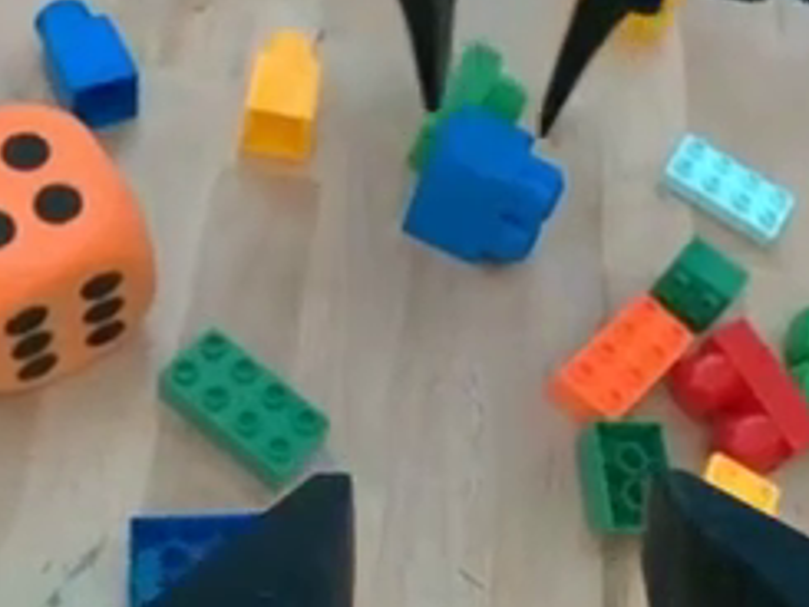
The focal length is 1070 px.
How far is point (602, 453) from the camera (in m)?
0.44
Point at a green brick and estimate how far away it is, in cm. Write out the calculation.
Pixel: (219, 387)
Opposite edges: (180, 355), (308, 459)
Size in pixels = sqrt((308 - 180)^2 + (459 - 355)^2) = 165 px
Physical size: about 6.6 cm
Depth = focal length * physical size / size in pixels = 1070 * 6.6 / 165 = 42.8 cm
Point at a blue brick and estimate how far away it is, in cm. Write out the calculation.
Pixel: (94, 77)
Opposite edges: (47, 78), (124, 47)
Size in pixels = sqrt((124 - 47)^2 + (78 - 47)^2) = 83 px
Physical size: about 3.7 cm
Depth = focal length * physical size / size in pixels = 1070 * 3.7 / 83 = 47.7 cm
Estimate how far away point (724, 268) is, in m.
0.49
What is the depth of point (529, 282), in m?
0.50
